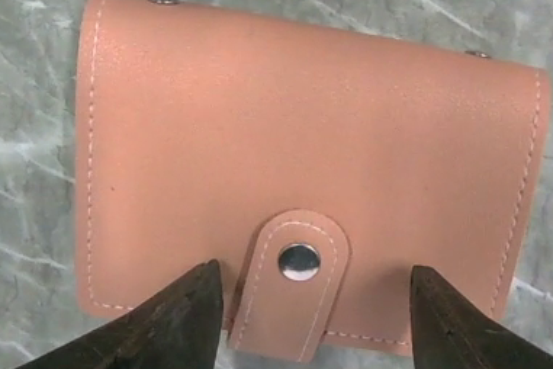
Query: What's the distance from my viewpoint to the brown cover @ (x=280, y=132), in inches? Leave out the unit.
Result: 5.5
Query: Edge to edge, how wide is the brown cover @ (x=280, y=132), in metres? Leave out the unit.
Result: 0.105
